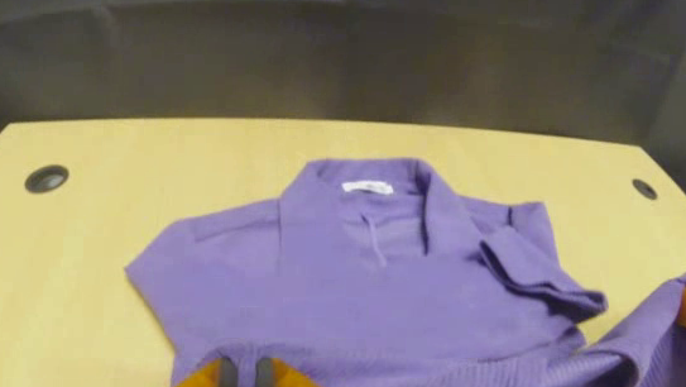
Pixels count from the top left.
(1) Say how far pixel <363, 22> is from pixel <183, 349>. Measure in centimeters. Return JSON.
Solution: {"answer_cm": 48.7}
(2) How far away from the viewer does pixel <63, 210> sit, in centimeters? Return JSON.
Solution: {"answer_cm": 34.7}
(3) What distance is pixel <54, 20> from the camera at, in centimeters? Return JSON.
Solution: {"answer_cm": 43.1}
